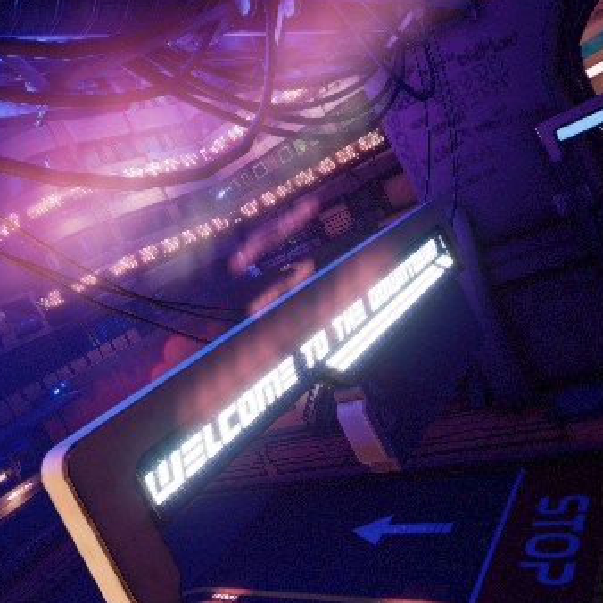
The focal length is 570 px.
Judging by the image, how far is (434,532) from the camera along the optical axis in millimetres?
13953

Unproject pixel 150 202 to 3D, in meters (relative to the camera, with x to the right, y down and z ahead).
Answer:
(-9.24, -6.09, 34.09)

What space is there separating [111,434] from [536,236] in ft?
51.9

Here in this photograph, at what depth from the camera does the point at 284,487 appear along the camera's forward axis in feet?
66.1

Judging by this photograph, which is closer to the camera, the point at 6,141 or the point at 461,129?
the point at 461,129

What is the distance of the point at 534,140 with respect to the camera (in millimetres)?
15693

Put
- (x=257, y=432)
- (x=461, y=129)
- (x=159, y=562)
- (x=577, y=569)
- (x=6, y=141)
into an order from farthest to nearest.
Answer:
1. (x=6, y=141)
2. (x=461, y=129)
3. (x=577, y=569)
4. (x=257, y=432)
5. (x=159, y=562)

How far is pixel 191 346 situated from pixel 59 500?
30846mm

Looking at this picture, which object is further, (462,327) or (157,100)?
(157,100)

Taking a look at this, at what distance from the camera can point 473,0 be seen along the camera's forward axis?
14746mm

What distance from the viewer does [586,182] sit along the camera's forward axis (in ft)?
50.7

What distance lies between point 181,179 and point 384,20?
23.1 feet

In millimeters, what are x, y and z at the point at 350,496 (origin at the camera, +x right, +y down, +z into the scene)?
(1407, 5734, 17406)

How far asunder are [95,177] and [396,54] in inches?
415

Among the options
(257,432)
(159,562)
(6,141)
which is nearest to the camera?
(159,562)

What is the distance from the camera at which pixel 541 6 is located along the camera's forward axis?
14.4 m

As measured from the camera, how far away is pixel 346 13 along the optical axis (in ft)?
33.1

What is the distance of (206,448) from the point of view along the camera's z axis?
3.43 metres

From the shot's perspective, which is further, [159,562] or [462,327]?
[462,327]

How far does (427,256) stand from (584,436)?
10492mm

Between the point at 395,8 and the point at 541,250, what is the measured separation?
8.43 metres

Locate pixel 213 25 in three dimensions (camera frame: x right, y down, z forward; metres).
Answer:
(-1.15, -3.55, 7.08)

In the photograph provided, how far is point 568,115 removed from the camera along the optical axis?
518 inches
